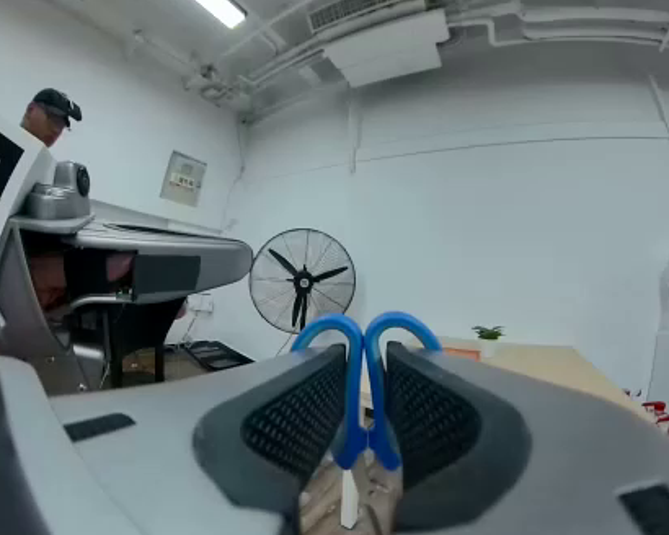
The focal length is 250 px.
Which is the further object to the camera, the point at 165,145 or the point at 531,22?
the point at 165,145

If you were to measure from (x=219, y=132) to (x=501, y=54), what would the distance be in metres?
3.124

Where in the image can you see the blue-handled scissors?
[356, 403]

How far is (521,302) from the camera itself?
4.185ft

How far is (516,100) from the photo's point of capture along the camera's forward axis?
1.254 m

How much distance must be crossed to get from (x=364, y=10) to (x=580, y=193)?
1.875 meters

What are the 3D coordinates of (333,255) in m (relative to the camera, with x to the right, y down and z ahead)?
(-0.007, -0.086, 1.787)

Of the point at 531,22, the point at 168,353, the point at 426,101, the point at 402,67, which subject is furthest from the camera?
the point at 168,353

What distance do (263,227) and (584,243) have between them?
8.959ft

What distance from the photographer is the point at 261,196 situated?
2.631 m

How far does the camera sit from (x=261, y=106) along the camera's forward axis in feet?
8.603

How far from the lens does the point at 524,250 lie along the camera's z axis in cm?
126.9

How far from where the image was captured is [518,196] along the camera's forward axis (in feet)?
4.217

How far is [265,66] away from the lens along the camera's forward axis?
190.3 centimetres

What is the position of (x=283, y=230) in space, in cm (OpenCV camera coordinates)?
(-50.5, -34.8, 239.2)

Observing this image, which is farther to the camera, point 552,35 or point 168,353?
point 168,353

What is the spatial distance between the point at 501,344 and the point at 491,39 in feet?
6.544

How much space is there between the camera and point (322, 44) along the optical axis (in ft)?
4.755
